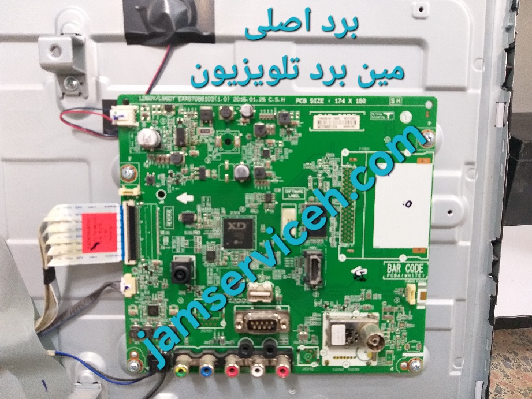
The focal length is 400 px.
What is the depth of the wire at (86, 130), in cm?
22.0
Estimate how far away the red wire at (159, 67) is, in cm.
22.1
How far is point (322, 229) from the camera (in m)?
0.225
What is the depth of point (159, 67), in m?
0.220
